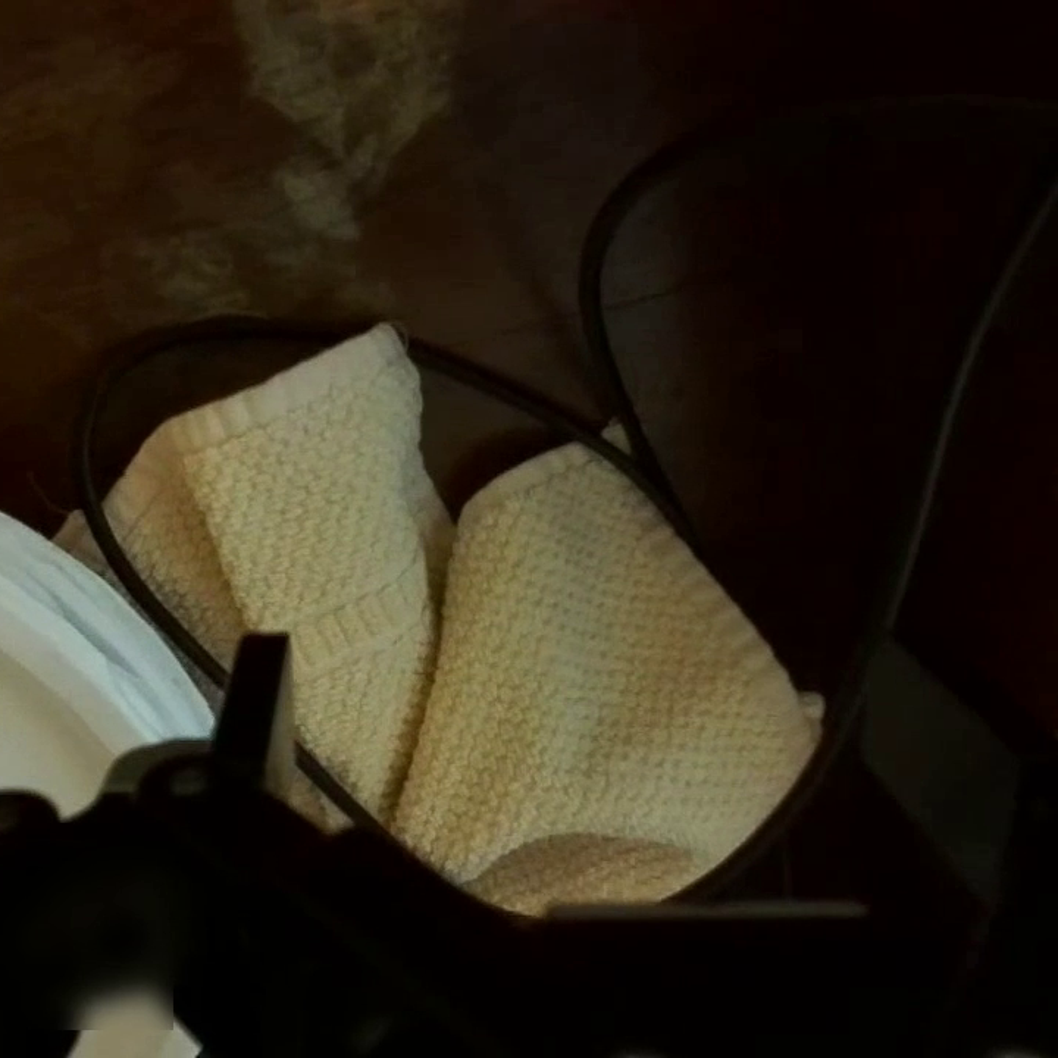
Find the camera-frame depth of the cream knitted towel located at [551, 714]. 27.8 cm
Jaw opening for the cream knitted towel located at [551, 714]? 11.2 cm
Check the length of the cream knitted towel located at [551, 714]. 17.0 cm
